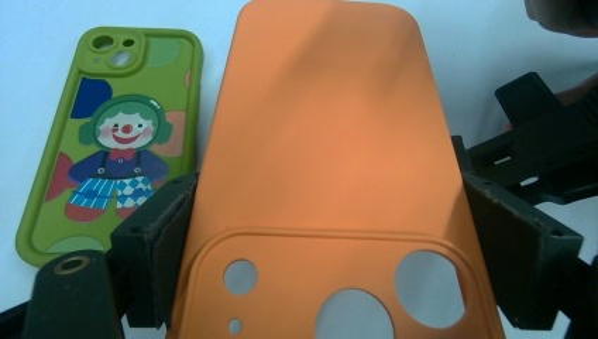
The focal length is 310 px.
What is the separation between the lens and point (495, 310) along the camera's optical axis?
6.7 cm

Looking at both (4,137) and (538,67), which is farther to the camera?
(538,67)

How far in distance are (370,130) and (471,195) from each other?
0.103 feet

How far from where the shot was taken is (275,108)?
0.293 feet

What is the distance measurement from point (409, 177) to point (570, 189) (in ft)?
0.343

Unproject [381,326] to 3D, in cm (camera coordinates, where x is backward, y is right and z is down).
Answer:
(-15.3, 4.1, 7.9)

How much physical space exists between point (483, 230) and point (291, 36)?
0.274 feet

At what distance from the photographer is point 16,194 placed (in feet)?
0.521

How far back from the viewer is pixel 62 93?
0.567ft

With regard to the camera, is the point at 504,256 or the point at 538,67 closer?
the point at 504,256

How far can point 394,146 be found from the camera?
0.084 meters

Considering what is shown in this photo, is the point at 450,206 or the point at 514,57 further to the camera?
the point at 514,57

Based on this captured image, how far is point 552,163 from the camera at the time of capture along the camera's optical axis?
0.119 meters

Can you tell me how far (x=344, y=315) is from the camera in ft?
0.503

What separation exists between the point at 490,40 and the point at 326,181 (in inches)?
10.33

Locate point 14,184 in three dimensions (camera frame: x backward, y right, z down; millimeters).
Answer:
(-161, -150, 8)

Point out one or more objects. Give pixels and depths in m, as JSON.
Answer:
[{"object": "orange case", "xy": [332, 163], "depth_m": 0.081}]

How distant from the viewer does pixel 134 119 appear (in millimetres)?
173
